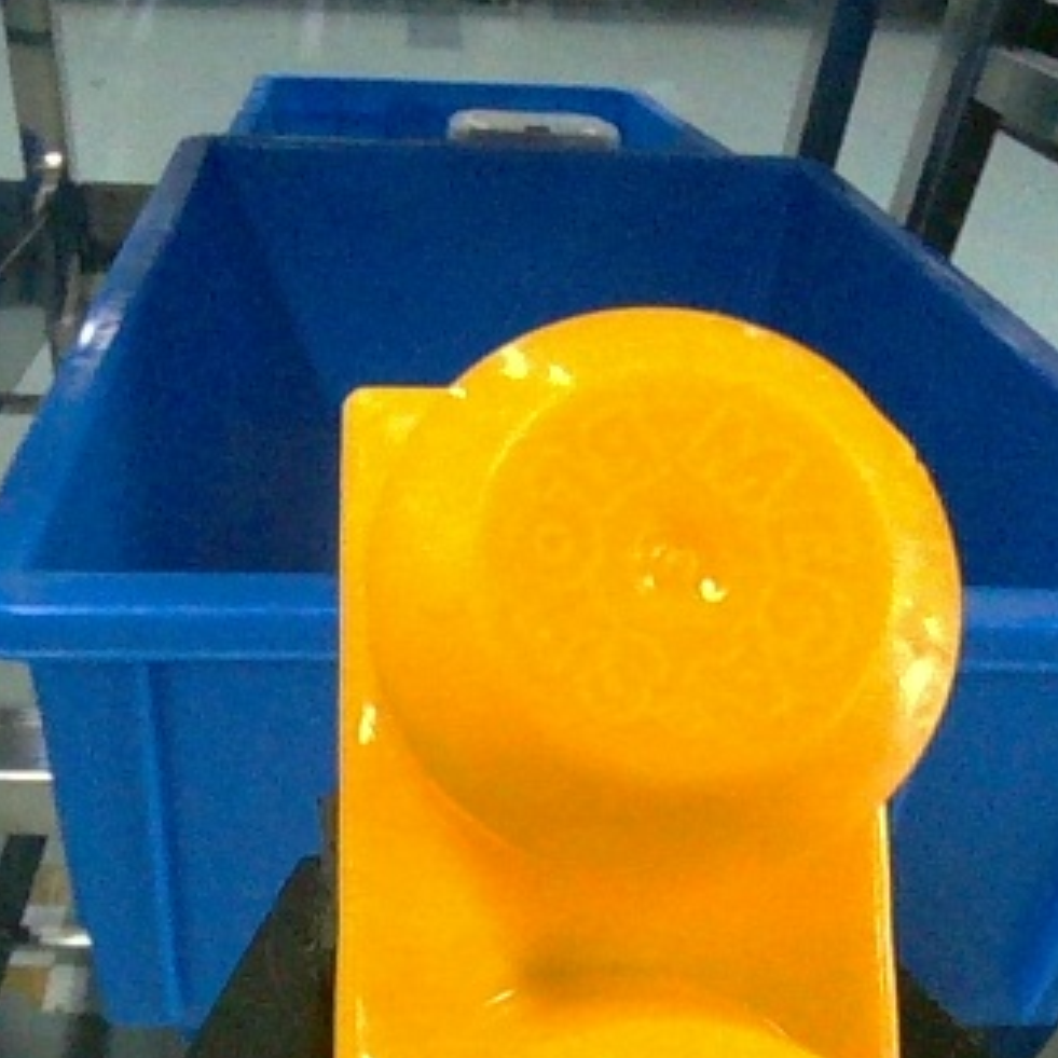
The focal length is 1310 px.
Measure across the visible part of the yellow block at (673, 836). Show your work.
Real span ≈ 3.0 cm
Opposite edges: (341, 836), (888, 836)
Span in pixels = 888 - 341 = 547 px
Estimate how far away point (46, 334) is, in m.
1.05
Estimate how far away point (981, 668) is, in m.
0.33
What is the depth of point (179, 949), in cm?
38.5
